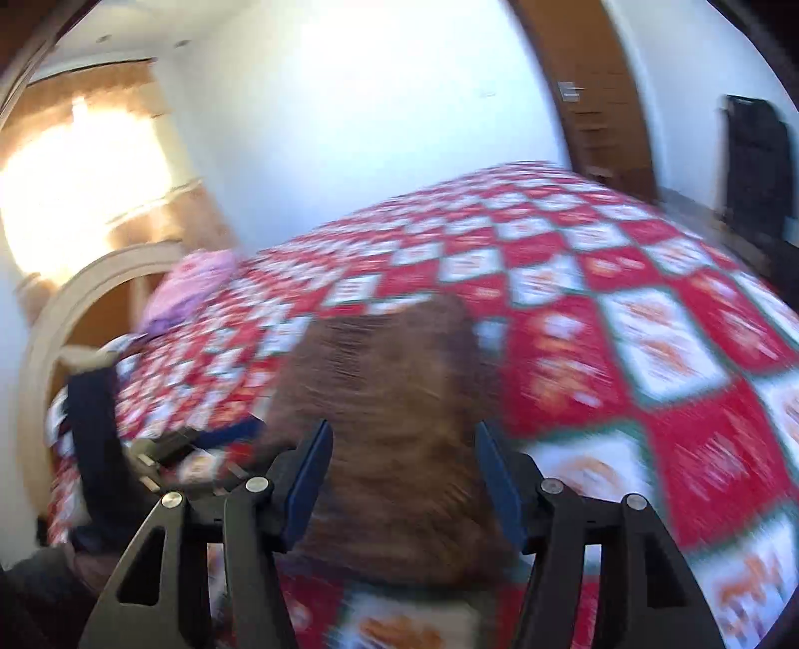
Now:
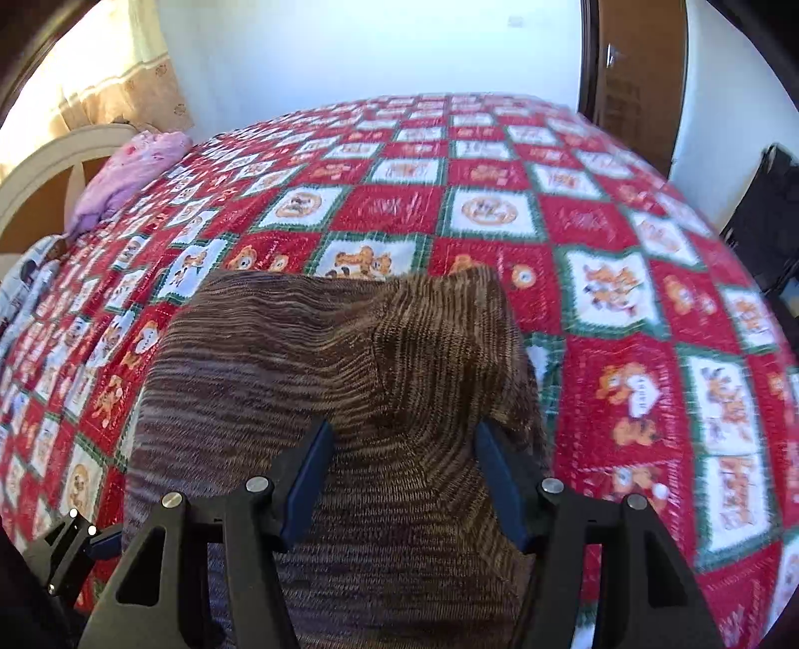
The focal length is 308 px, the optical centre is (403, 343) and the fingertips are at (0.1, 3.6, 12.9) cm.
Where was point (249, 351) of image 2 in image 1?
[342, 364]
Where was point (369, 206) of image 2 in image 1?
[395, 280]
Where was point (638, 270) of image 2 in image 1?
[568, 264]
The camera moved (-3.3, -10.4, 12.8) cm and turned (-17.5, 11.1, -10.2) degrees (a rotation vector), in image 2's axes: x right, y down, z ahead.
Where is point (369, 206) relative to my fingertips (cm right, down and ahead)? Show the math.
Match in image 1: (395, 280)
Lens distortion: too large to triangulate
Depth by eye ≈ 27.8 cm
Right of the camera ≈ -3.4 cm
Down from the camera ≈ -13.4 cm
From the fingertips = (right, down, depth) - fingertips = (-3.4, -13.4, 27.8) - (0.1, 3.6, 12.9) = (-3.5, -17.0, 14.9) cm
Between the fingers? no
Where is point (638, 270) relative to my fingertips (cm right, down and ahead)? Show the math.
Match in image 1: (568, 264)
Lens distortion: too large to triangulate
Depth by eye ≈ 19.4 cm
Right of the camera ≈ 19.4 cm
Down from the camera ≈ -6.0 cm
From the fingertips = (right, down, depth) - fingertips = (19.4, -6.0, 19.4) - (0.1, 3.6, 12.9) = (19.3, -9.6, 6.5) cm
Between the fingers? no
